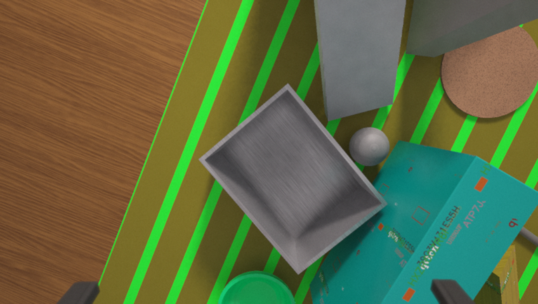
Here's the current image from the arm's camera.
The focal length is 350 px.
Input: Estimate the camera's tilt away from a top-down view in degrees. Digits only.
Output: 6
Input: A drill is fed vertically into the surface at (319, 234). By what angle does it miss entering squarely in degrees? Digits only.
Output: 90
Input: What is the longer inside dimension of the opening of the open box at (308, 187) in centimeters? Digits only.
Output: 12.9
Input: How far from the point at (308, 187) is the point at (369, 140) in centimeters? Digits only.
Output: 8.5
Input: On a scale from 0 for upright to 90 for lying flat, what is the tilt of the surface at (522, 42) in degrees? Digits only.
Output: 90
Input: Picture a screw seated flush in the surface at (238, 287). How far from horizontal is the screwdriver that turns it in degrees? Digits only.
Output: 54
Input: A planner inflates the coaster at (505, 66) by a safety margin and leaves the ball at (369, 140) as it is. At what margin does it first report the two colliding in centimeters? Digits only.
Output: 8.1
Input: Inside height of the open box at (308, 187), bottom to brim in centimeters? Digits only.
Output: 7.5
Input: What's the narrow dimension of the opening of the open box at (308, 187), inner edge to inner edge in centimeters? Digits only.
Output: 9.4
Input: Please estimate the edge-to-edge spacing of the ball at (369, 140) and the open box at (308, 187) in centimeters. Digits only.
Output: 0.7
